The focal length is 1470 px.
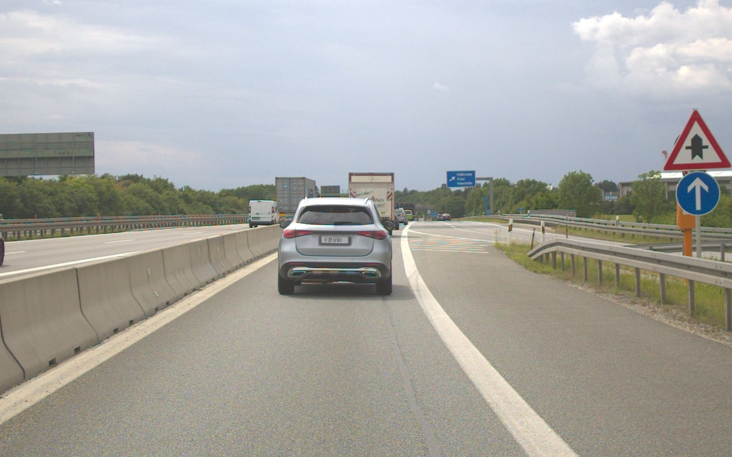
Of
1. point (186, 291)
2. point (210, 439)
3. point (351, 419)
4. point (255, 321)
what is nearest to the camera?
point (210, 439)

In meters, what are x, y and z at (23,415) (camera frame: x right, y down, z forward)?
(-2.44, 1.32, 10.46)

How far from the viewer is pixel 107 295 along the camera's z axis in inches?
666

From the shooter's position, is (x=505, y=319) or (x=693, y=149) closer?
(x=505, y=319)

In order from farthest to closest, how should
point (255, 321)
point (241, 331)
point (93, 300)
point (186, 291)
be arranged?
point (186, 291) → point (255, 321) → point (241, 331) → point (93, 300)

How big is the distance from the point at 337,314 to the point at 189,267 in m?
5.24

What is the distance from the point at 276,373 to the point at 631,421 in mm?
3810

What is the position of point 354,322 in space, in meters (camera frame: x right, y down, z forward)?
(-0.14, 1.19, 18.67)

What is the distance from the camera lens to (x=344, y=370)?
13252 mm

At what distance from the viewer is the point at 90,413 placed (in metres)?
10.5

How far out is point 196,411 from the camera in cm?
1065

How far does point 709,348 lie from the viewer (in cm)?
1555

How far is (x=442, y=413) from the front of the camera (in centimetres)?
1063

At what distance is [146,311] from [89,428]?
29.7 feet

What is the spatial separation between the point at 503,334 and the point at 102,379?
6011 millimetres

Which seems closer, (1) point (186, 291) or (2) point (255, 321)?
(2) point (255, 321)

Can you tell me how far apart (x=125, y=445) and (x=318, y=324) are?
908 centimetres

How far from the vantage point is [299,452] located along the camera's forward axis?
895cm

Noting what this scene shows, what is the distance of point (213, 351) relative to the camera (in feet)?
48.9

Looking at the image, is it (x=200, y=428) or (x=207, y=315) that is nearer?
(x=200, y=428)

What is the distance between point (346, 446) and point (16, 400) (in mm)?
3193

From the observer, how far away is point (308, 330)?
1748 centimetres

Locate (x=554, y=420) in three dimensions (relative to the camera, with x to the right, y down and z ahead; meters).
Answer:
(1.33, 1.35, 10.40)
